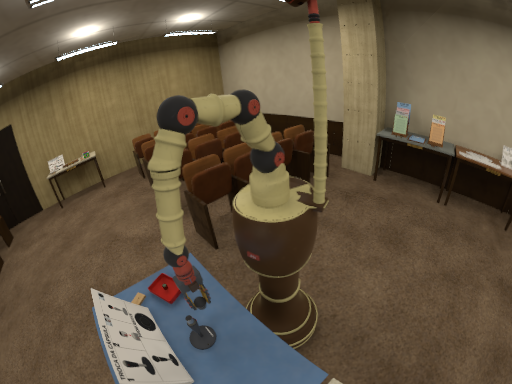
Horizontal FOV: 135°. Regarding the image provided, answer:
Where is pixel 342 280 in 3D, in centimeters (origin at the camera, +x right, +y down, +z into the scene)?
(77.7, 79.5, 174.5)

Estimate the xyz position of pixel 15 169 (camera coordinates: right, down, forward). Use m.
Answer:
(-5.606, -0.524, 2.811)

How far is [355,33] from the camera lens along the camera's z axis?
2.468m

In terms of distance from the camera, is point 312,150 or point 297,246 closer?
point 297,246

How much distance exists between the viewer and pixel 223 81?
6.061 metres

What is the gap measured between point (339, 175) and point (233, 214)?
3053 millimetres

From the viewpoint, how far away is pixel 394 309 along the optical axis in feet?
4.469

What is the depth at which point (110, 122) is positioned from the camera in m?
4.349

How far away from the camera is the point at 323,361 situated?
113.9cm

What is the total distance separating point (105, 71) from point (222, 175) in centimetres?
445.9

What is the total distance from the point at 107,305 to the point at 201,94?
622.1 centimetres

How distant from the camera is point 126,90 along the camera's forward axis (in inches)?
171.00

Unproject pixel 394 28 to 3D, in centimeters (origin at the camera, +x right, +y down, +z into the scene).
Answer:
(222.1, -262.2, 229.1)

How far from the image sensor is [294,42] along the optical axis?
3.803 m

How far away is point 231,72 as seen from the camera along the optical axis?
18.467 feet

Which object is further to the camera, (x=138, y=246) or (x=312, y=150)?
(x=312, y=150)

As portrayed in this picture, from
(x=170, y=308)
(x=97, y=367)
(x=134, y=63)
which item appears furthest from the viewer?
(x=134, y=63)

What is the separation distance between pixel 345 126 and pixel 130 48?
5.284 meters

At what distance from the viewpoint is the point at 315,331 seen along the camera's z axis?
136.5 centimetres

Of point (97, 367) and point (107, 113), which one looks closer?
point (97, 367)

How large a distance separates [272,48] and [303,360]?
536.4 cm

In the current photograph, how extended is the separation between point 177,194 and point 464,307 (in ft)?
7.795

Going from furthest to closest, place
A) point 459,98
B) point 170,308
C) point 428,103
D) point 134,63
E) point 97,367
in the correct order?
1. point 134,63
2. point 428,103
3. point 459,98
4. point 97,367
5. point 170,308
